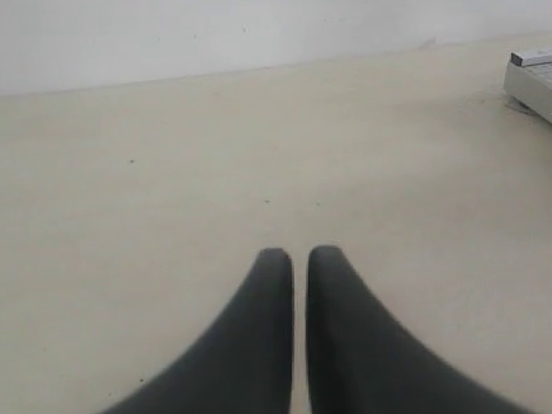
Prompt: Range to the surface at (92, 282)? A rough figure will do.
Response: 0.40 meters from the camera.

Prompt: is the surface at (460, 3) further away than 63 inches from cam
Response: No.

